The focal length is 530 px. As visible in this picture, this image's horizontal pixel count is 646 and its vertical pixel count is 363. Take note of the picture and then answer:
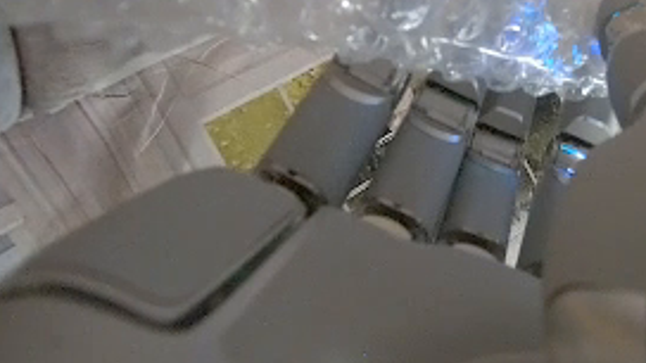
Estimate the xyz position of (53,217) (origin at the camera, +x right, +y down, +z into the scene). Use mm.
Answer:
(-208, 23, 536)

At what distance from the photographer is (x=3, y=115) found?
1.706 ft

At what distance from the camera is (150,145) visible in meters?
0.536

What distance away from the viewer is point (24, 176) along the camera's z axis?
1.741ft

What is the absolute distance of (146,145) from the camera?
0.536 metres

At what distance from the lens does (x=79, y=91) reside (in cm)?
52.4

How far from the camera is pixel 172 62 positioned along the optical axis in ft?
1.739

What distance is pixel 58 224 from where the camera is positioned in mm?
538

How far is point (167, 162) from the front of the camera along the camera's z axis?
0.538 metres

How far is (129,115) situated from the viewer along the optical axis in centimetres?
53.3
